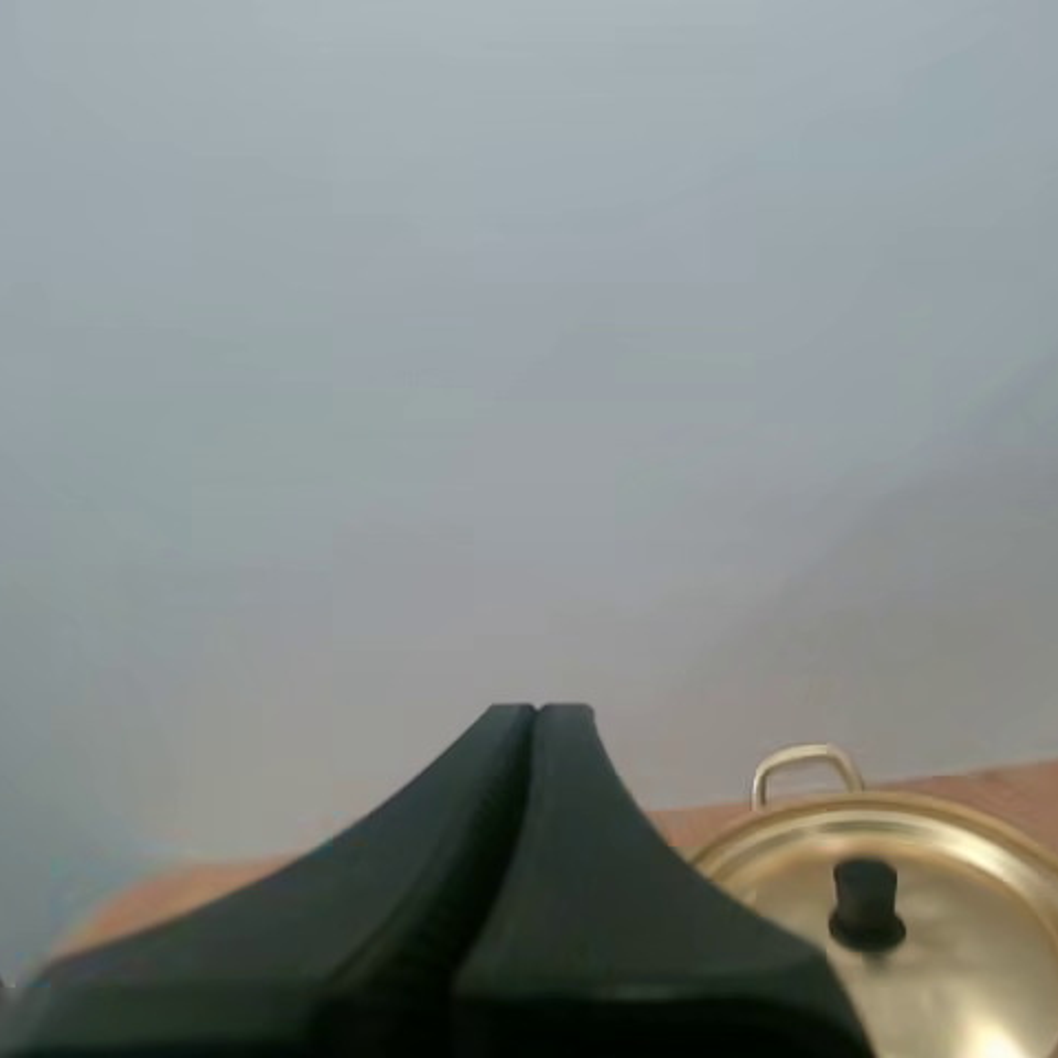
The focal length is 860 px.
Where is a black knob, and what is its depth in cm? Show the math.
Position in the image: (867, 924)
Opposite edges: (867, 858), (867, 951)
Span in pixels = 951 - 858 = 93 px
True span: about 3.1 cm
Depth = focal length * true span / span in pixels = 860 * 3.1 / 93 = 28.7 cm
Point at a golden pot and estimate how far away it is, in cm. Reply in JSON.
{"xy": [970, 946], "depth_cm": 30.4}
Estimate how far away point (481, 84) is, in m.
0.40
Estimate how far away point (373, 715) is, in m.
0.51
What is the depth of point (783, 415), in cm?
45.4
